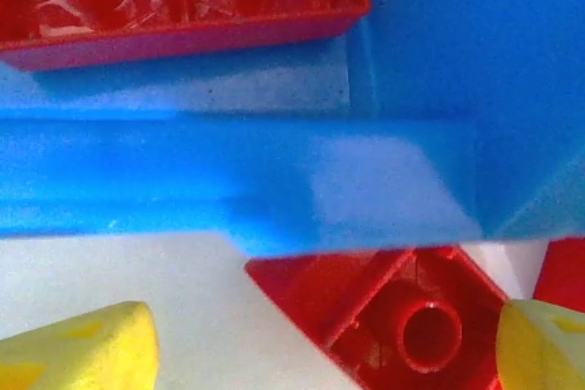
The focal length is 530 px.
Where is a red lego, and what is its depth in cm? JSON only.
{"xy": [405, 320], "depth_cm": 9.9}
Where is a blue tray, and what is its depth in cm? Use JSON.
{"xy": [540, 80], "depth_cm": 5.4}
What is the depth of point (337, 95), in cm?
11.7
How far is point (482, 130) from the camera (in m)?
0.064
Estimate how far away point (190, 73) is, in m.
0.111
